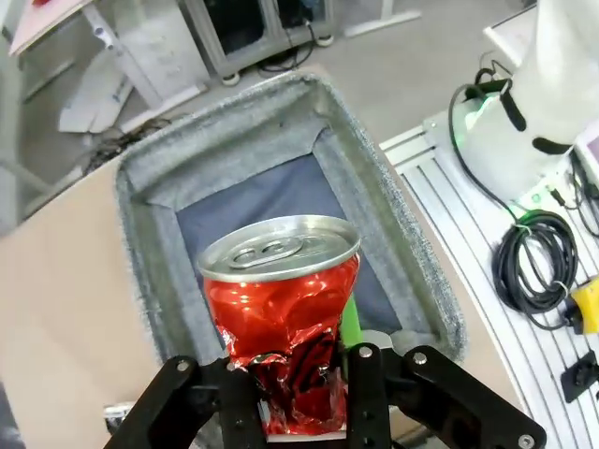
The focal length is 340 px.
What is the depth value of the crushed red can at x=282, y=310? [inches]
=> 3.9 inches
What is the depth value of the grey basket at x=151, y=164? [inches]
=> 12.2 inches
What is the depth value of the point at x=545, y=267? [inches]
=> 16.5 inches
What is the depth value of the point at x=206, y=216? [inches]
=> 13.6 inches
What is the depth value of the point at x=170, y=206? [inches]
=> 13.7 inches
